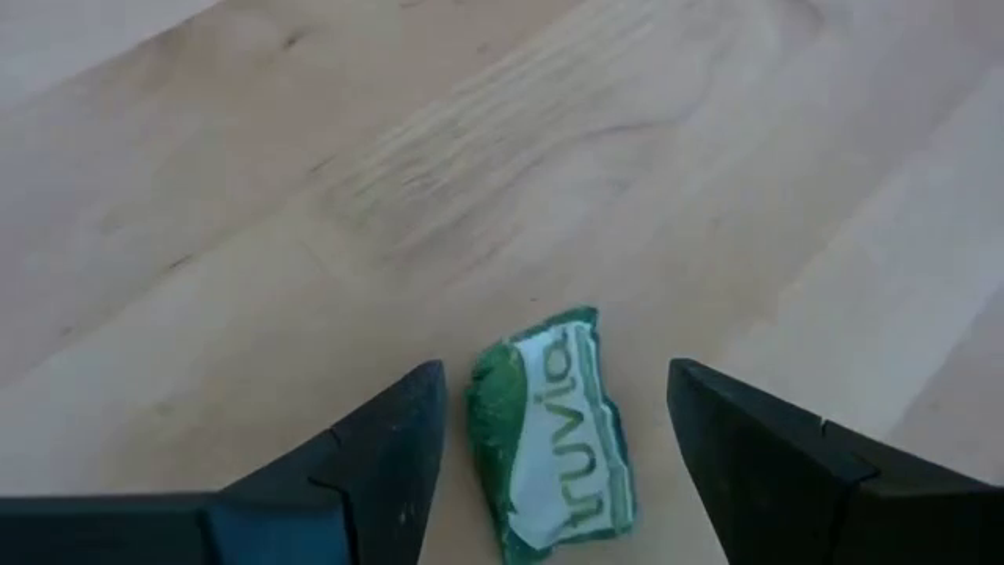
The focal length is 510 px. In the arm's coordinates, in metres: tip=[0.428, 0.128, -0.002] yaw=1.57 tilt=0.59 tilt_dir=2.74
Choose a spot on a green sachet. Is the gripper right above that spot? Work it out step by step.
Green sachet: pixel (549, 446)
Where the gripper would land: (553, 376)
Offset right in the picture ≈ -0.004 m
Offset up in the picture ≈ -0.014 m
Picture right, in the arm's axes = (cos(yaw), sin(yaw)) = (cos(1.57), sin(1.57)) = (0.001, 1.000)
Picture up, in the arm's axes = (-sin(yaw), cos(yaw)) = (-1.000, 0.001)
Move = offset right × picture right + offset up × picture up = -0.004 × (0.001, 1.000) + (-0.014) × (-1.000, 0.001) = (0.014, -0.004) m
Target = tip + move = (0.428, 0.128) + (0.014, -0.004) = (0.442, 0.124) m
Length of the move = √(0.014² + (-0.004)²) = 0.015 m
Lined up (within 0.02 m)? 0.015 < 0.02, so yes
